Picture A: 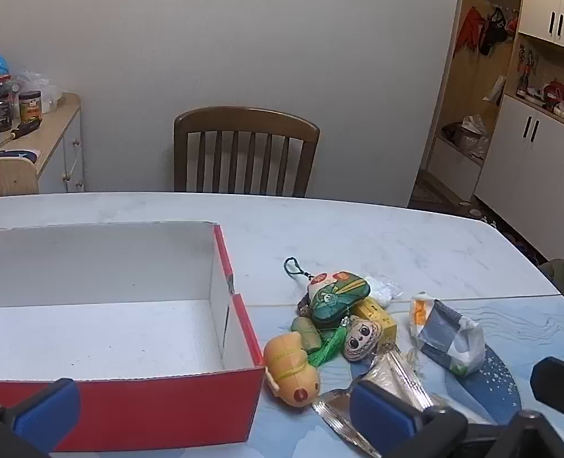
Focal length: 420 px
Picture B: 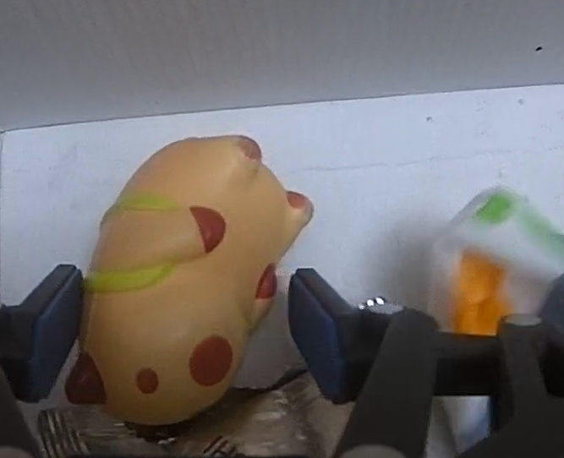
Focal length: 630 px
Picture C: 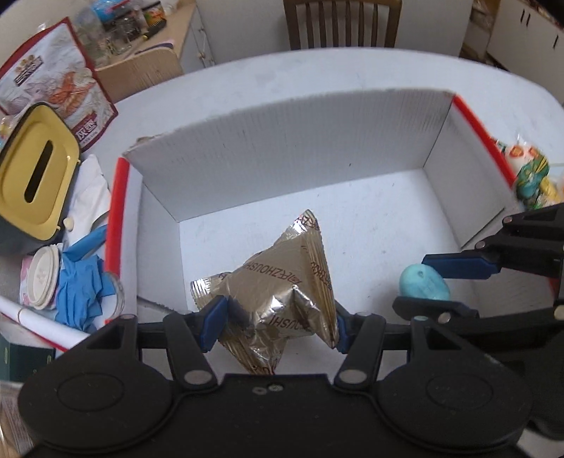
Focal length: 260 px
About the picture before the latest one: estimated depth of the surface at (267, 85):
17.7 cm
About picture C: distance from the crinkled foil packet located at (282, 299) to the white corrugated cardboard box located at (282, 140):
11.7 cm
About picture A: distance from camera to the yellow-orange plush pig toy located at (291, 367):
37.7 cm
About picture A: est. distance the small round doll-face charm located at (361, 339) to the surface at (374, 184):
108.7 cm
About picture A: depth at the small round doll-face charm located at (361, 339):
43.3 cm
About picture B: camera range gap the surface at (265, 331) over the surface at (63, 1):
5.1 cm
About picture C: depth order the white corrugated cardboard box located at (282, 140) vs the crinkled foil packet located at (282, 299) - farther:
The white corrugated cardboard box
